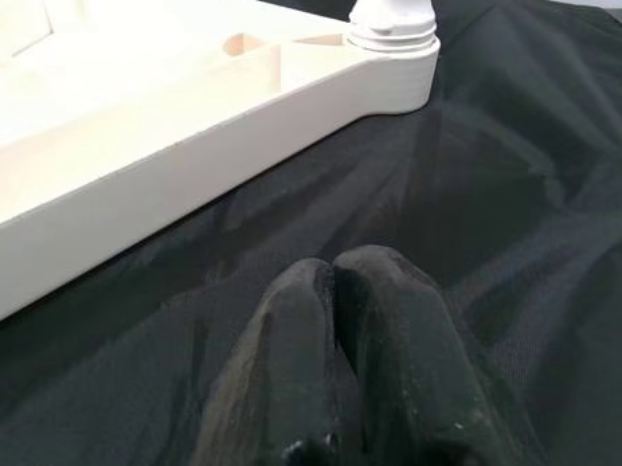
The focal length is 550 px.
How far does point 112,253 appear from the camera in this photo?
0.168 meters

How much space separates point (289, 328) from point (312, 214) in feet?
0.425

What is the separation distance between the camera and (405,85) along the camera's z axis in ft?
0.821

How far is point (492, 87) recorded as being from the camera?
282mm

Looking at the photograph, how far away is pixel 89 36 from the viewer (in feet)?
1.179

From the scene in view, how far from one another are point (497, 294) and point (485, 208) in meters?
0.046

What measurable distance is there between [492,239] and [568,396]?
61 mm

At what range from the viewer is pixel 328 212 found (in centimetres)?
19.9

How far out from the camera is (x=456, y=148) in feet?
0.787

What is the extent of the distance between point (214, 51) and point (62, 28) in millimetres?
151

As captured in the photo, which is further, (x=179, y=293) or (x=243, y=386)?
(x=179, y=293)

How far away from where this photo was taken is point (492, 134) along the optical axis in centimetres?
25.1

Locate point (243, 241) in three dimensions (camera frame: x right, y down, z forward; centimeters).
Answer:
(-2.3, 0.3, 18.4)

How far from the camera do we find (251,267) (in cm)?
17.4

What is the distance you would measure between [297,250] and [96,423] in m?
0.081

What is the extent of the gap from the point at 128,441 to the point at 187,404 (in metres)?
0.015

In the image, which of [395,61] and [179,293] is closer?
[179,293]

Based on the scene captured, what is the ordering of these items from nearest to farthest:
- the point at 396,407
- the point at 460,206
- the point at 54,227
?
the point at 396,407
the point at 54,227
the point at 460,206

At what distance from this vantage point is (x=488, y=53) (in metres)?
0.309

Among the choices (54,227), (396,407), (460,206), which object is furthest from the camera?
(460,206)

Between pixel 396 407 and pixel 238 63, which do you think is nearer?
pixel 396 407

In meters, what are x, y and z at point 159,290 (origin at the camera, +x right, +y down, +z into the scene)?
(-0.046, 0.017, 0.164)

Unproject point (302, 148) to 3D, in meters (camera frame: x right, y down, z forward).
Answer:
(-0.003, -0.035, 0.225)
